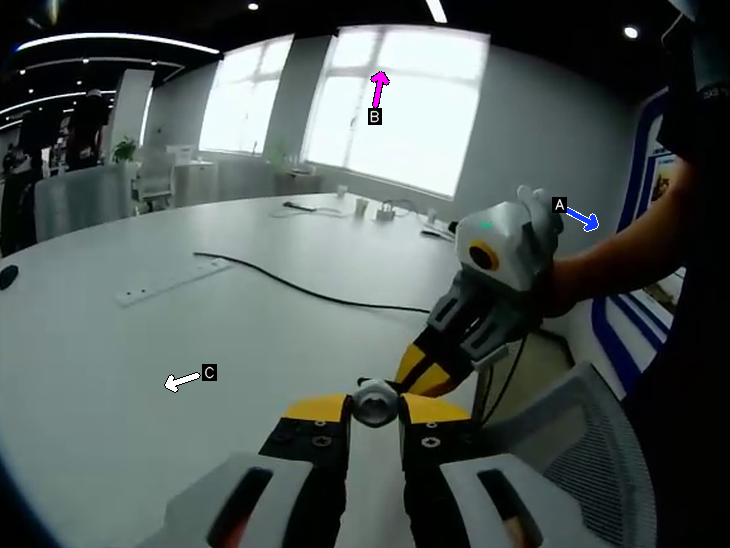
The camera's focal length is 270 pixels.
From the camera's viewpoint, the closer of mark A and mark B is mark A.
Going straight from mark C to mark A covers 2.74 m.
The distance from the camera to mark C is 0.25 m.
